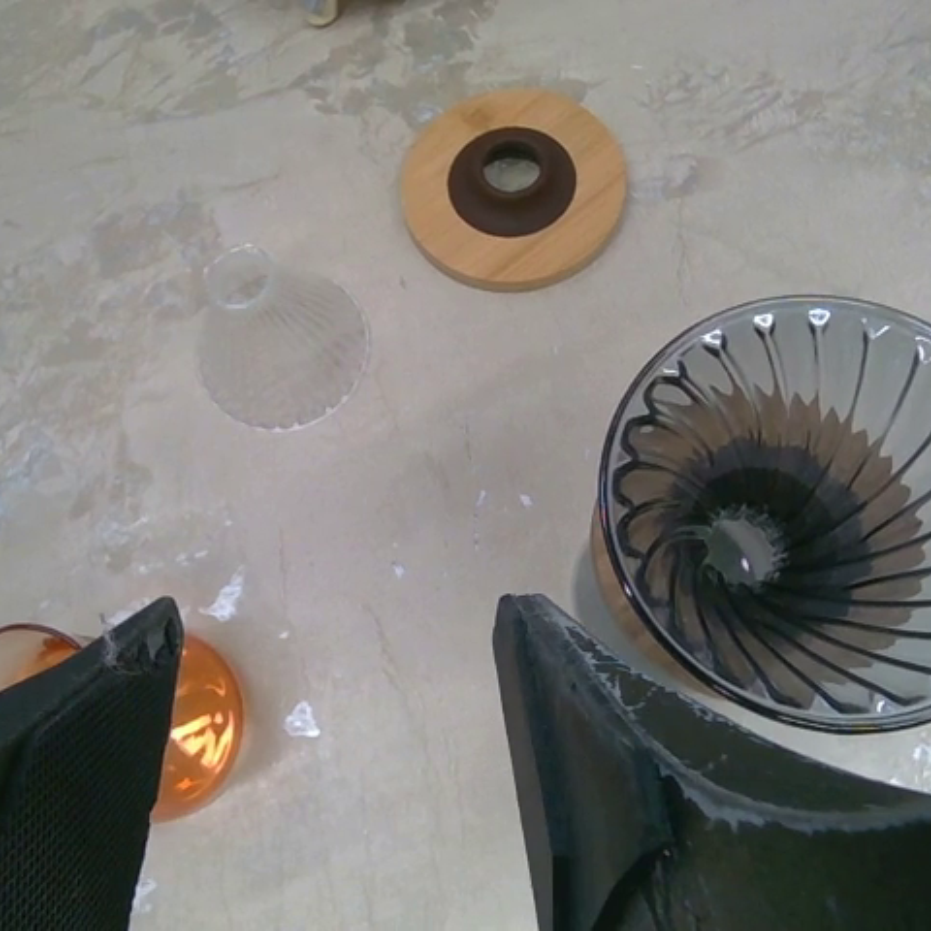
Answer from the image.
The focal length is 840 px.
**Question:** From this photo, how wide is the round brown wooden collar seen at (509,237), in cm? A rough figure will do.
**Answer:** approximately 12 centimetres

